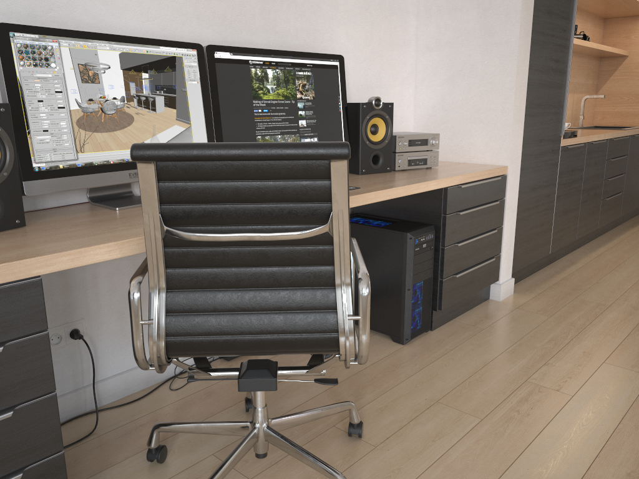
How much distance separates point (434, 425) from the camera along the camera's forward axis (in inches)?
74.6

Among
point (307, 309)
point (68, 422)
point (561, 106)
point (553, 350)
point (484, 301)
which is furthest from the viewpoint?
point (561, 106)

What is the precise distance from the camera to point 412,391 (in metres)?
2.11

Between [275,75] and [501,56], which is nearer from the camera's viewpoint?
[275,75]

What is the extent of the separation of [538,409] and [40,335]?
1.65 m

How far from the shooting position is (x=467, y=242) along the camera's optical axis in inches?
107

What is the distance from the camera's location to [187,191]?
1.23 metres

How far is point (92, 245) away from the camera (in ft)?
4.27

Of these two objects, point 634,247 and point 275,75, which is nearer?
point 275,75

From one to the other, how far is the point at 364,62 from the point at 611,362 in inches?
71.5

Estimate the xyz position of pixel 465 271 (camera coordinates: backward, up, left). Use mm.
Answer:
(-2718, -158, -719)

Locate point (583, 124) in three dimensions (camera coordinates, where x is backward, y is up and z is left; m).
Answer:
(-5.46, 1.14, -2.60)

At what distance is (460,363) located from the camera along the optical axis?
7.69ft

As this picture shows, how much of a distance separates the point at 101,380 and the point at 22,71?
110 cm

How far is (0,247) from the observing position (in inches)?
50.5

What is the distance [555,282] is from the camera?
3402 millimetres

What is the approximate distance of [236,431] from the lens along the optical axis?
162 centimetres

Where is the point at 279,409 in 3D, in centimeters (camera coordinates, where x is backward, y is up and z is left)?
(-200, -61, 15)

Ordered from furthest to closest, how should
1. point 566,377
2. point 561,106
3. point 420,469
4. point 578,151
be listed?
1. point 578,151
2. point 561,106
3. point 566,377
4. point 420,469

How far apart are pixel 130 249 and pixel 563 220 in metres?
3.13

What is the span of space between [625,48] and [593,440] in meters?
4.83

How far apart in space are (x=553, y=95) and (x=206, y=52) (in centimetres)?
215

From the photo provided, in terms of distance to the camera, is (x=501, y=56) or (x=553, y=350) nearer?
(x=553, y=350)
